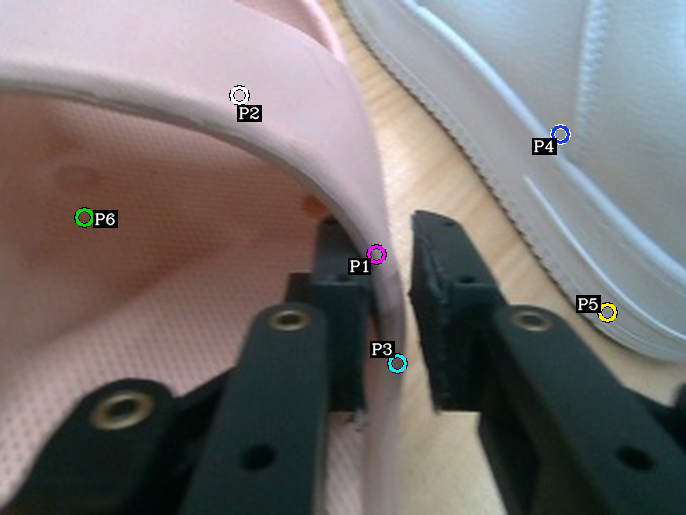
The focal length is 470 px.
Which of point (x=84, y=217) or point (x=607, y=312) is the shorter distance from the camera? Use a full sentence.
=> In the depth comparison of point (x=84, y=217) and point (x=607, y=312), the closer one is point (x=84, y=217).
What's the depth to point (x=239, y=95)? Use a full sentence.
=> Point (x=239, y=95) sits 0.067 meters from the camera.
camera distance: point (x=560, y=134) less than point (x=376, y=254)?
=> no
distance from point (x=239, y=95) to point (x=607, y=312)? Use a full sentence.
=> As the crow flies, point (x=239, y=95) to point (x=607, y=312) is 0.133 meters.
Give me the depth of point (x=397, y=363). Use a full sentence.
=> Point (x=397, y=363) sits 0.095 meters from the camera.
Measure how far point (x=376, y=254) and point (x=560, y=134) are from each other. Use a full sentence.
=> A string stretched from point (x=376, y=254) to point (x=560, y=134) would measure 0.086 meters.
